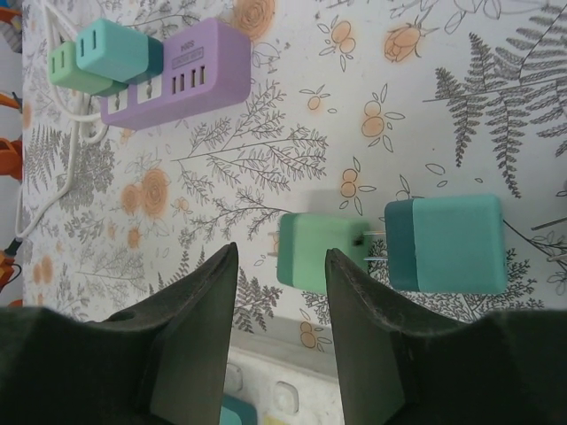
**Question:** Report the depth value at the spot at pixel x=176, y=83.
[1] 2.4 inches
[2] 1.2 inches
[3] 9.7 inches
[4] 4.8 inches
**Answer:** 3

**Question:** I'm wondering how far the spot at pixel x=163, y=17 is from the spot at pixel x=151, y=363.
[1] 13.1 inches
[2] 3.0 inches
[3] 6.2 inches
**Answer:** 1

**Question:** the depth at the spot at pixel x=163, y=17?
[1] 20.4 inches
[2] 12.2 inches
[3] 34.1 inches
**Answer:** 2

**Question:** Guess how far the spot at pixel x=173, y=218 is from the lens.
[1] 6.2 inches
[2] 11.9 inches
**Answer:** 2

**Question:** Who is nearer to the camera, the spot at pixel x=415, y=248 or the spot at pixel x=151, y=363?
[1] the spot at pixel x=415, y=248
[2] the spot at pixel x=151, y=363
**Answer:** 2

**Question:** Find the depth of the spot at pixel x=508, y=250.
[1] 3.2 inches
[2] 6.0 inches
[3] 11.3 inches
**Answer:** 2

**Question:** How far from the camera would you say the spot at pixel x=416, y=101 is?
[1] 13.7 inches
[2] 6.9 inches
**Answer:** 2

